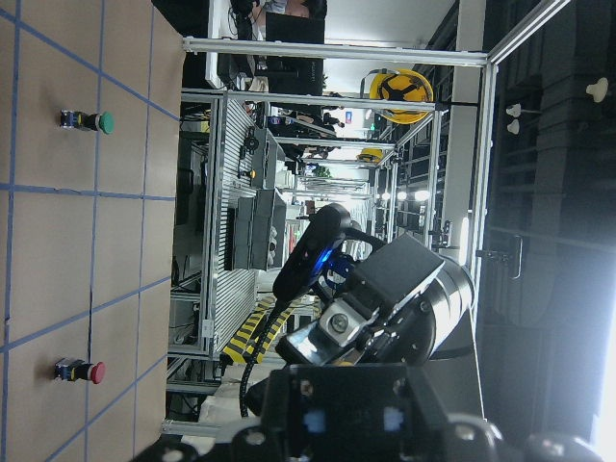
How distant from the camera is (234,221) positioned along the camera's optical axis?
7.095ft

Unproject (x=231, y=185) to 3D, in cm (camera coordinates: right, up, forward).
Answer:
(-37.8, 22.7, 212.7)

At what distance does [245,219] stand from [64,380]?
4.560ft

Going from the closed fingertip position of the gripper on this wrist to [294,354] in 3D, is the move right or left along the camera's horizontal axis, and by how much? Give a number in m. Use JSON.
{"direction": "left", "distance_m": 0.020}

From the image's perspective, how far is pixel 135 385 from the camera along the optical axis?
1.151m

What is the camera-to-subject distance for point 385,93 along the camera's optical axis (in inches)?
80.55

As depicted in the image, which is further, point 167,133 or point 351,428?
point 167,133

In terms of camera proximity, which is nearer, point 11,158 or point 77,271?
point 11,158

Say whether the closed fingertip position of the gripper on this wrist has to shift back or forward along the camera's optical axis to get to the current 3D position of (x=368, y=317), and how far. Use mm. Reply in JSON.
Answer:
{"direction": "forward", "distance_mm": 65}

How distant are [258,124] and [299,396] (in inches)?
104.70

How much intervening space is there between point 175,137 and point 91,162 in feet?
1.572

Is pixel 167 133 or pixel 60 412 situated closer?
pixel 60 412

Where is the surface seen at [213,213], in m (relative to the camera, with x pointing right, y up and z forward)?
(-0.418, 0.085, 1.913)

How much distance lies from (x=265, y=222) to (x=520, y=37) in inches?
53.33

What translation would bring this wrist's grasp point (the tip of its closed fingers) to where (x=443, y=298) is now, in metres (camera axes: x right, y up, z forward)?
(0.079, 0.012, 0.149)

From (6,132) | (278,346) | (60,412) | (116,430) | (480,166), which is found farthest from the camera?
(480,166)

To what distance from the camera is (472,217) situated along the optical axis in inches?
54.54

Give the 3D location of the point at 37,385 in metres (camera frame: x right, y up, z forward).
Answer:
(-0.458, -0.255, 0.744)

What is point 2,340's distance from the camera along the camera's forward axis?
2.152 feet

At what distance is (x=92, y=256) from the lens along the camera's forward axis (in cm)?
89.6

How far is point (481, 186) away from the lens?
1.360 metres

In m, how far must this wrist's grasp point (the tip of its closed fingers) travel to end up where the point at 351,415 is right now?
0.028

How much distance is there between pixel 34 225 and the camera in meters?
0.710

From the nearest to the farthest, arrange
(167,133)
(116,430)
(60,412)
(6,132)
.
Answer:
(6,132)
(60,412)
(116,430)
(167,133)

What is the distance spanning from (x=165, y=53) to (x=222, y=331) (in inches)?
53.14

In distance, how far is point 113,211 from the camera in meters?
0.971

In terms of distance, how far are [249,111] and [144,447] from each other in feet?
5.823
